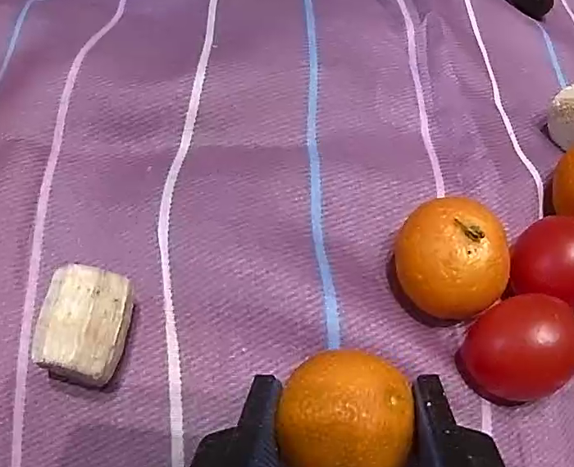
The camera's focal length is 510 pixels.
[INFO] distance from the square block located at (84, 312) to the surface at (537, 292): 4.8 in.
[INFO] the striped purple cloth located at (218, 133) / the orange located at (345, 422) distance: 4.2 in.
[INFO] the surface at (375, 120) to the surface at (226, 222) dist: 2.7 in.
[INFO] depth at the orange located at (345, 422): 3.8 in.
